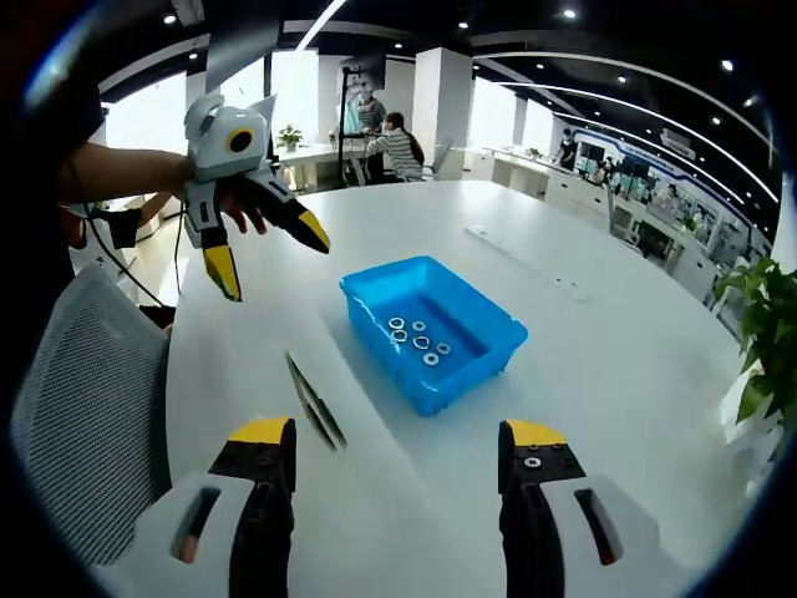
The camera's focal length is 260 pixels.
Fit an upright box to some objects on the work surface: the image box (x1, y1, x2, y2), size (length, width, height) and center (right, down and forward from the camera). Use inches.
1. blue plastic bin: [340, 257, 528, 416]; [6.8, 5.0, 2.2]; [1.1, 1.0, 10.4] in

